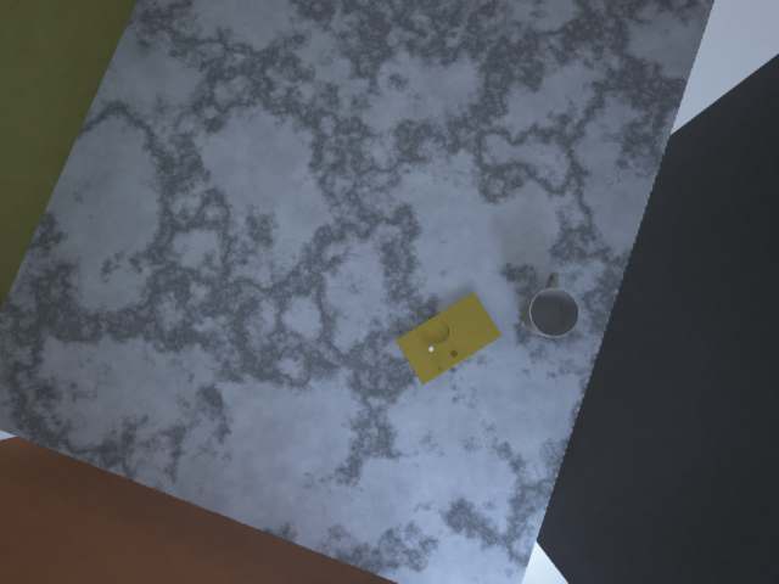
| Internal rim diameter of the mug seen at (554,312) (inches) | 3.1 |
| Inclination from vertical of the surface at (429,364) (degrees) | 90 |
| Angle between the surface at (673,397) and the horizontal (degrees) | 90 |
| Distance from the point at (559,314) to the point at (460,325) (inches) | 6.9 |
